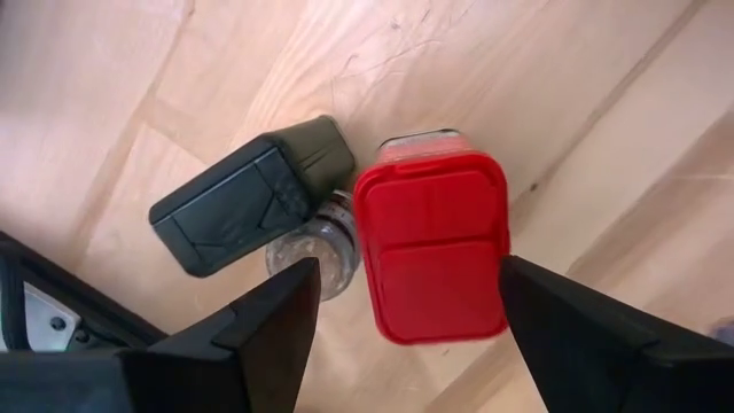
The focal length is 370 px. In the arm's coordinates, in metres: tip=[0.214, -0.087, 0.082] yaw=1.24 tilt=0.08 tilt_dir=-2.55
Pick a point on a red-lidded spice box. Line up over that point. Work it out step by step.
Red-lidded spice box: at (434, 248)
Spot straight below the gripper: (403, 260)
Error right in the image ~ 0.009 m
Error up in the image ~ 0.005 m
Image right, in the arm's axes = (cos(yaw), sin(yaw)) = (cos(1.24), sin(1.24)) = (0.325, 0.946)
Image up, in the arm's axes = (-sin(yaw), cos(yaw)) = (-0.946, 0.325)
Move = error right * image right + error up * image up = 0.009 * (0.325, 0.946) + 0.005 * (-0.946, 0.325) = (-0.002, 0.010) m
Goal = tip + move = (0.214, -0.087) + (-0.002, 0.010) = (0.212, -0.077) m
Length of the move = sqrt((-0.002)**2 + 0.010**2) = 0.010 m
Lined up already (within 0.02 m)? 0.010 < 0.02, so yes
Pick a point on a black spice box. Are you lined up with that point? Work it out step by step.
Black spice box: at (248, 207)
Spot straight below the gripper: (403, 260)
Error right in the image ~ -0.050 m
Error up in the image ~ 0.017 m
Image right, in the arm's axes = (cos(yaw), sin(yaw)) = (cos(1.24), sin(1.24)) = (0.325, 0.946)
Image up, in the arm's axes = (-sin(yaw), cos(yaw)) = (-0.946, 0.325)
Move = error right * image right + error up * image up = -0.050 * (0.325, 0.946) + 0.017 * (-0.946, 0.325) = (-0.032, -0.042) m
Goal = tip + move = (0.214, -0.087) + (-0.032, -0.042) = (0.182, -0.129) m
Length of the move = sqrt((-0.032)**2 + (-0.042)**2) = 0.053 m
Lined up (within 0.02 m)? 0.053 >= 0.02, so no
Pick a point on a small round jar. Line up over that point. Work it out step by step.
Small round jar: at (321, 248)
Spot straight below the gripper: (403, 260)
Error right in the image ~ -0.032 m
Error up in the image ~ -0.008 m (as if seen from straight overhead; perspective puts the point's pixel above the landing spot)
Image right, in the arm's axes = (cos(yaw), sin(yaw)) = (cos(1.24), sin(1.24)) = (0.325, 0.946)
Image up, in the arm's axes = (-sin(yaw), cos(yaw)) = (-0.946, 0.325)
Move = error right * image right + error up * image up = -0.032 * (0.325, 0.946) + (-0.008) * (-0.946, 0.325) = (-0.003, -0.033) m
Goal = tip + move = (0.214, -0.087) + (-0.003, -0.033) = (0.211, -0.120) m
Length of the move = sqrt((-0.003)**2 + (-0.033)**2) = 0.033 m
Lined up already (within 0.02 m)? 0.033 >= 0.02, so no
